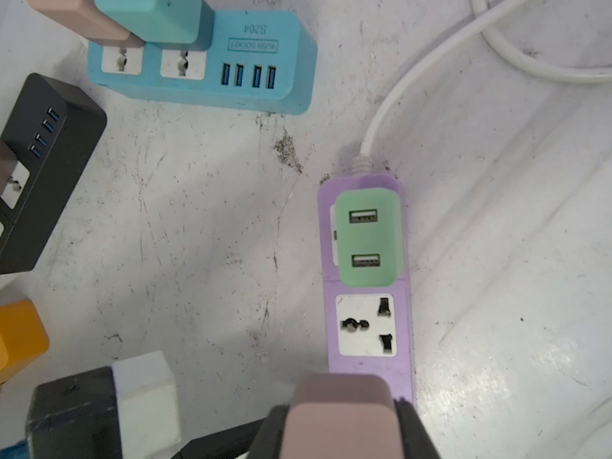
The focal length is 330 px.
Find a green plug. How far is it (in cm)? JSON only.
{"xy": [367, 210], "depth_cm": 14.3}
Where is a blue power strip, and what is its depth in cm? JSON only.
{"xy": [260, 58], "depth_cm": 20.2}
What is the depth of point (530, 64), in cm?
18.8
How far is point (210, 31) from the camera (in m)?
0.206
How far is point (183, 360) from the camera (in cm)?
26.3
